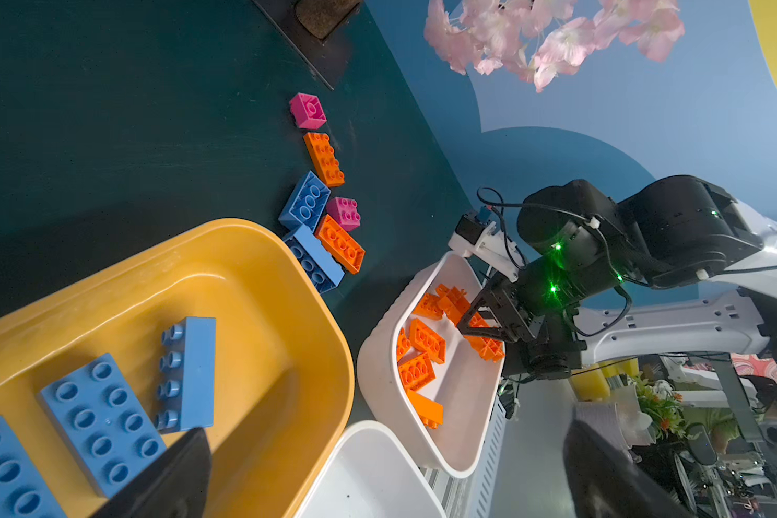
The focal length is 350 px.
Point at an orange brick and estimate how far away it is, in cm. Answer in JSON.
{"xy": [343, 247], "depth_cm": 39.2}
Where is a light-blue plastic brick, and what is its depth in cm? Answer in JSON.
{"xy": [99, 419], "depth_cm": 18.8}
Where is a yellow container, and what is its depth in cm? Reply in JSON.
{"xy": [224, 273], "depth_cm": 28.0}
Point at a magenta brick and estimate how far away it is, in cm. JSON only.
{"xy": [305, 105], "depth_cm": 40.5}
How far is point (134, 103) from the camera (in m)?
0.278
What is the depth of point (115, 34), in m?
0.284
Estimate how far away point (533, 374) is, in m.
0.515
